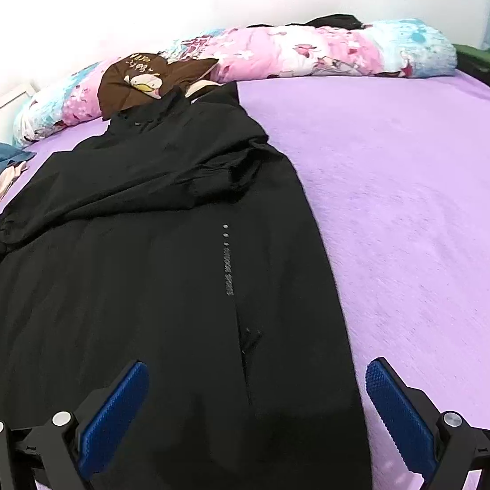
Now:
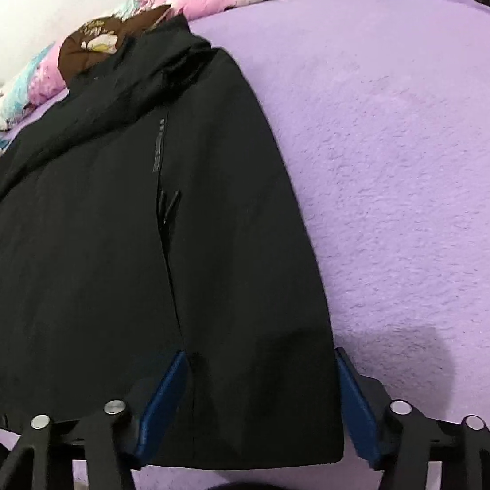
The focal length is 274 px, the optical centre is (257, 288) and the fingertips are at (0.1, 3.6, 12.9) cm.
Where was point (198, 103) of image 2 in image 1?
[265, 219]
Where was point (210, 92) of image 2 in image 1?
[276, 209]
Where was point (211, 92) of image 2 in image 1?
[277, 209]
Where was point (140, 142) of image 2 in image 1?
[206, 245]
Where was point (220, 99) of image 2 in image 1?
[287, 220]
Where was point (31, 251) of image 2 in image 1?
[84, 323]
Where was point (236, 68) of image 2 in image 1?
[297, 182]
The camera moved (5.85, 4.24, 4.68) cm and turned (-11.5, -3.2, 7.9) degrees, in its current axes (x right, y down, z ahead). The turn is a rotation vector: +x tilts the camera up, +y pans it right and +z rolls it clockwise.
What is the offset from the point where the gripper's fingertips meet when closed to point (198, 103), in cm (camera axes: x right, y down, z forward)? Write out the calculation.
Match in image 1: (265, 219)
Lens distortion: too large to triangulate
Estimated depth ~ 18.4 cm
Right of the camera ~ -4.9 cm
Down from the camera ~ -15.1 cm
From the fingertips = (right, down, depth) - fingertips = (-4.9, -15.1, 18.4) - (0.1, 3.6, 12.9) = (-5.0, -18.7, 5.5) cm
Between the fingers? no
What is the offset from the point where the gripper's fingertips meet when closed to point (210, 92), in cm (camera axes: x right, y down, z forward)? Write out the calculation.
Match in image 1: (276, 209)
Lens distortion: too large to triangulate
Estimated depth ~ 18.5 cm
Right of the camera ~ -4.0 cm
Down from the camera ~ -16.4 cm
From the fingertips = (right, down, depth) - fingertips = (-4.0, -16.4, 18.5) - (0.1, 3.6, 12.9) = (-4.1, -20.0, 5.6) cm
Between the fingers? no
